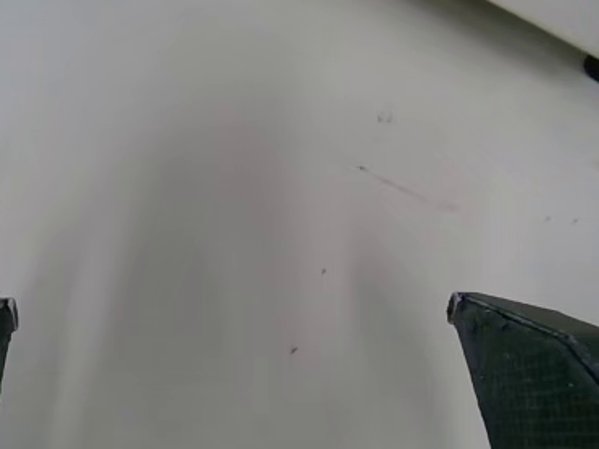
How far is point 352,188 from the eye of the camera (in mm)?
173

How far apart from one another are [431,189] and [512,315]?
9.1 cm

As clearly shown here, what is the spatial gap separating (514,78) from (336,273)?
0.100m

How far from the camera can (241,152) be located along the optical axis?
177mm

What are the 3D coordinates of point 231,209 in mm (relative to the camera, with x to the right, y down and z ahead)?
(-17, -4, 163)

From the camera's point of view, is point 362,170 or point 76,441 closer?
point 76,441

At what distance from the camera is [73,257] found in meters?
0.147

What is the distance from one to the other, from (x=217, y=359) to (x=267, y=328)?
14 millimetres

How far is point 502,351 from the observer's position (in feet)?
0.295

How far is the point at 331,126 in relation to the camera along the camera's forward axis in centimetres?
18.9

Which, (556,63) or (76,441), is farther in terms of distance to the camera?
(556,63)

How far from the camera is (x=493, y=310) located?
94 millimetres

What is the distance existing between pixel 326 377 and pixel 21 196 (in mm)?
89

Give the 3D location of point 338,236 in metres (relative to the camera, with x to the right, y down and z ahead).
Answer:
(0.009, 0.003, 0.162)

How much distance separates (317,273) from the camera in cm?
15.3

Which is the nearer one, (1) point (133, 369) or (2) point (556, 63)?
(1) point (133, 369)

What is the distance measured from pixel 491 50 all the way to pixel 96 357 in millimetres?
162

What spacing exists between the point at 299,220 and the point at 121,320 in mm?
52

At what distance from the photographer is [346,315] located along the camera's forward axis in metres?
0.145

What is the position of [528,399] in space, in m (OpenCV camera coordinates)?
(0.029, 0.022, 0.083)

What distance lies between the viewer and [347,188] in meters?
0.173
